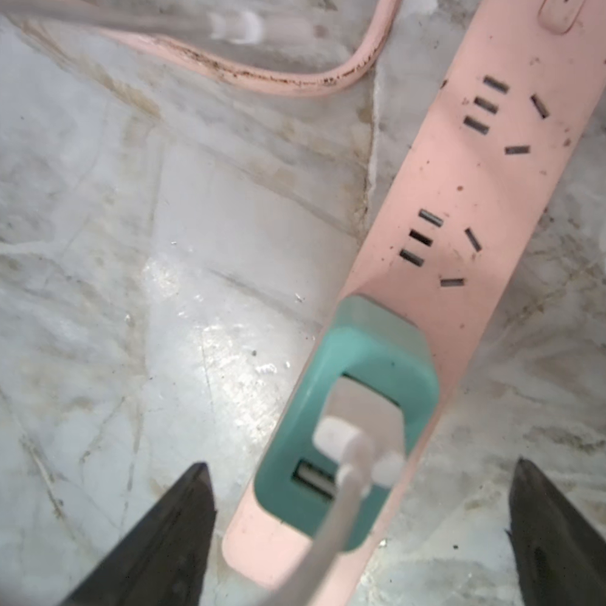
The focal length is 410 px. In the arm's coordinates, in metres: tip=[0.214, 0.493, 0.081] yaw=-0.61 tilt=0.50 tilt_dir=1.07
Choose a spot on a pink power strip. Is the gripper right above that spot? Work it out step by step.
Pink power strip: at (514, 141)
Where the gripper would land: (373, 401)
Error right in the image ≈ 0.042 m
Error up in the image ≈ 0.083 m
Image right, in the arm's axes = (cos(yaw), sin(yaw)) = (cos(-0.61), sin(-0.61)) = (0.820, -0.573)
Image up, in the arm's axes = (-sin(yaw), cos(yaw)) = (0.573, 0.820)
Move = error right · image right + error up · image up = 0.042 · (0.820, -0.573) + 0.083 · (0.573, 0.820) = (0.082, 0.044) m
Target = tip + move = (0.214, 0.493) + (0.082, 0.044) = (0.296, 0.537) m
Length of the move = √(0.082² + 0.044²) = 0.093 m
Lined up (within 0.02 m)? 0.093 ≥ 0.02, so no
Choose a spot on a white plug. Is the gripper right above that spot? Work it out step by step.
White plug: at (344, 431)
Where the gripper would land: (373, 401)
Error right in the image ≈ -0.003 m
Error up in the image ≈ 0.019 m (as if seen from straight overhead; perspective puts the point's pixel below the landing spot)
Image right, in the arm's axes = (cos(yaw), sin(yaw)) = (cos(-0.61), sin(-0.61)) = (0.820, -0.573)
Image up, in the arm's axes = (-sin(yaw), cos(yaw)) = (0.573, 0.820)
Move = error right · image right + error up · image up = -0.003 · (0.820, -0.573) + 0.019 · (0.573, 0.820) = (0.008, 0.017) m
Target = tip + move = (0.214, 0.493) + (0.008, 0.017) = (0.222, 0.510) m
Length of the move = √(0.008² + 0.017²) = 0.019 m
Lined up (within 0.02 m)? 0.019 < 0.02, so yes
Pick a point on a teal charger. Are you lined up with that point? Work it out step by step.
Teal charger: at (376, 343)
Where the gripper would land: (373, 401)
Error right in the image ≈ 0.002 m
Error up in the image ≈ 0.032 m
Image right, in the arm's axes = (cos(yaw), sin(yaw)) = (cos(-0.61), sin(-0.61)) = (0.820, -0.573)
Image up, in the arm's axes = (-sin(yaw), cos(yaw)) = (0.573, 0.820)
Move = error right · image right + error up · image up = 0.002 · (0.820, -0.573) + 0.032 · (0.573, 0.820) = (0.020, 0.025) m
Target = tip + move = (0.214, 0.493) + (0.020, 0.025) = (0.234, 0.518) m
Length of the move = √(0.020² + 0.025²) = 0.032 m
Lined up (within 0.02 m)? 0.032 ≥ 0.02, so no
